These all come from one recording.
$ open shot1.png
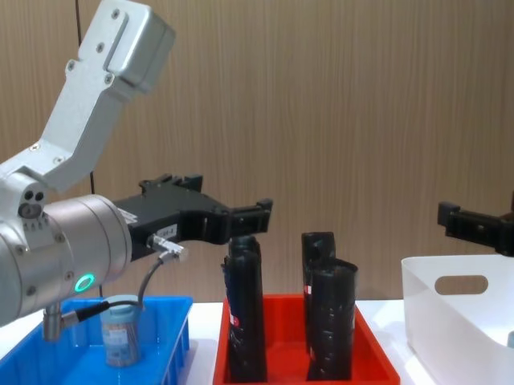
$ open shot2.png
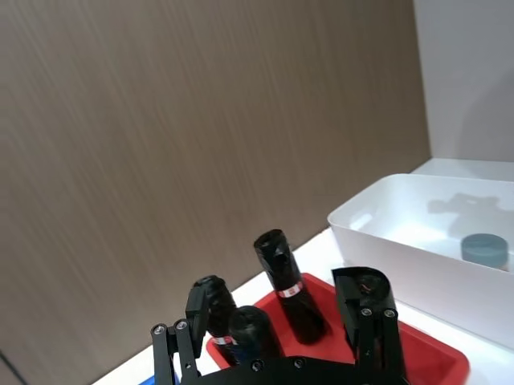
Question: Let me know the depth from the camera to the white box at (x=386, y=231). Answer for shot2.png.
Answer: 23.3 inches

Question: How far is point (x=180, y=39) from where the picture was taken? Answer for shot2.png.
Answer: 19.4 inches

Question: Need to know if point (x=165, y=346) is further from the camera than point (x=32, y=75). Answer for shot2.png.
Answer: no

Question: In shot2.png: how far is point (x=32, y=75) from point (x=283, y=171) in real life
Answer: 16.8 inches

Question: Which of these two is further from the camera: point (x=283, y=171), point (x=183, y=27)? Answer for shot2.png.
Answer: point (x=283, y=171)

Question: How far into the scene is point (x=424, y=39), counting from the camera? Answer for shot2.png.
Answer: 30.1 inches

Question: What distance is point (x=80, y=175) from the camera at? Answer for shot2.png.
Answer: 17.6 inches

